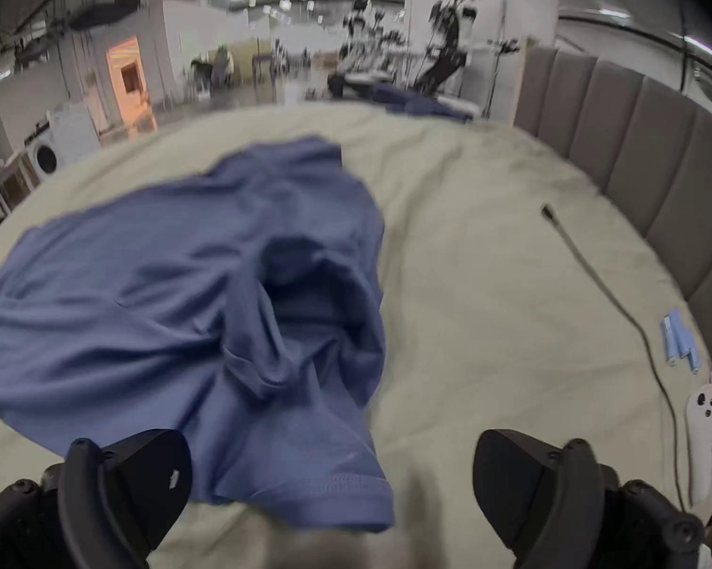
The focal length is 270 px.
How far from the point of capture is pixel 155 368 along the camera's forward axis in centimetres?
12.5

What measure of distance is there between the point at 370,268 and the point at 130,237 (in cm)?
25.5

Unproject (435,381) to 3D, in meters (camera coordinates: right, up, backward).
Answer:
(0.047, -0.055, -0.144)

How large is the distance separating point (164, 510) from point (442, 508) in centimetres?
12.0

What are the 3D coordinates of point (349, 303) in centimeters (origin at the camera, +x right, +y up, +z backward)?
(-0.3, -1.0, -13.6)

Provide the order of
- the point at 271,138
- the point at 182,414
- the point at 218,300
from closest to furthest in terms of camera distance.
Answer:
the point at 182,414 → the point at 218,300 → the point at 271,138

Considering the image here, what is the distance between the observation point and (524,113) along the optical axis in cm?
68.2

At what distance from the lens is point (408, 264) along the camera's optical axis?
21.0cm

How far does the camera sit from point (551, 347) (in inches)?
6.45

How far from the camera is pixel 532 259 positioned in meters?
0.231

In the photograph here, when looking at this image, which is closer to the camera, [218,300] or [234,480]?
[234,480]

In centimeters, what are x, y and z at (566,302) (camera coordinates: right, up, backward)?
(19.1, -1.1, -19.6)

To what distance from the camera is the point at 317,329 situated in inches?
5.35

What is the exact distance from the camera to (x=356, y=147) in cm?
39.4

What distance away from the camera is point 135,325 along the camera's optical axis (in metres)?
0.136

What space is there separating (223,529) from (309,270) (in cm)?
14.0

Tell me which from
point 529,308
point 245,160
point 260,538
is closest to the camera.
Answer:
point 260,538

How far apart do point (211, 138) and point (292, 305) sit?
0.544 metres

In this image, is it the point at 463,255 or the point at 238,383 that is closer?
the point at 238,383

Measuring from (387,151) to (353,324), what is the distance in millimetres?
343

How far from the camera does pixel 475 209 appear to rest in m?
0.281

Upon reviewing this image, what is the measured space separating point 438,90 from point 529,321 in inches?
105.07
